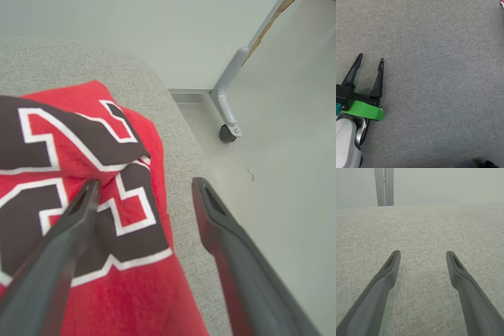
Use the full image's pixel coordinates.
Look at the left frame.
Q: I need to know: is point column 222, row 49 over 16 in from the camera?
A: Yep
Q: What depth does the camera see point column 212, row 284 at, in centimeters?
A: 16.6 cm
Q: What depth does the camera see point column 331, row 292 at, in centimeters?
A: 64.7 cm
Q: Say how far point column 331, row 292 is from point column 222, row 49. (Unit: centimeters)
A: 74.3 cm
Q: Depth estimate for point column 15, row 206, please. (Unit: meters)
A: 0.089 m
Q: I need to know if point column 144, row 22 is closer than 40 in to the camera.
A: Yep
